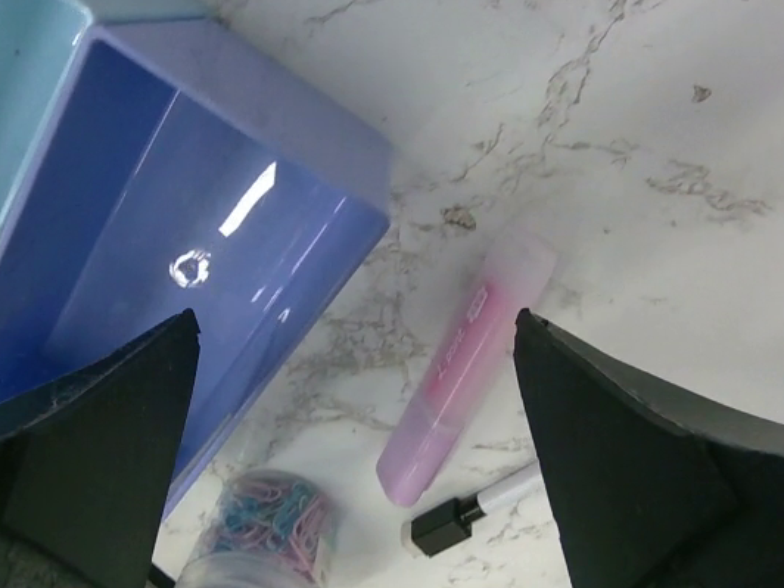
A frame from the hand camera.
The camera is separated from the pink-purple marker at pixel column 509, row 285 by 18.8 cm.
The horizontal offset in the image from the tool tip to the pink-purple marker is 5.0 cm right.
